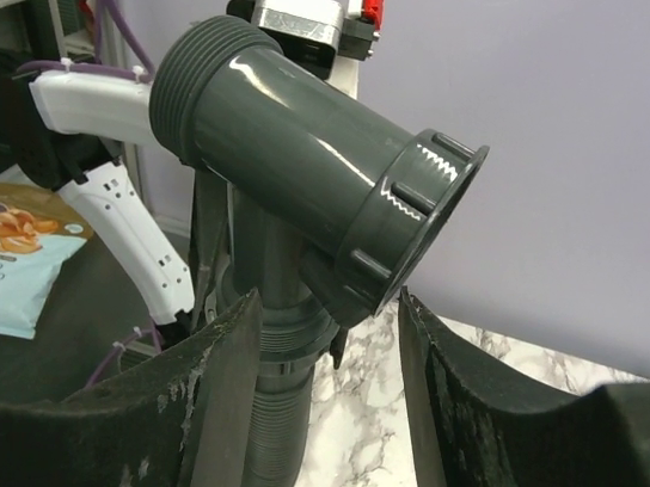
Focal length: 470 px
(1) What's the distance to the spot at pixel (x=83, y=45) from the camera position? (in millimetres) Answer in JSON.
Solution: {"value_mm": 2169}
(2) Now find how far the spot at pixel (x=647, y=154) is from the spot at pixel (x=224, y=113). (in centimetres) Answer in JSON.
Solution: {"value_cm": 64.8}
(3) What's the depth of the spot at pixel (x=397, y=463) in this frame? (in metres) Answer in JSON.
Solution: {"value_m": 0.625}
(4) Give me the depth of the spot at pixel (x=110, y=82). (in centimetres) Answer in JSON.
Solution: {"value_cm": 41.8}
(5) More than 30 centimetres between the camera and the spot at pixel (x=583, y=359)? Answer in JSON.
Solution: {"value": true}
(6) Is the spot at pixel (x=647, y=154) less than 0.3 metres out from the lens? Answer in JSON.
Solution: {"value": false}
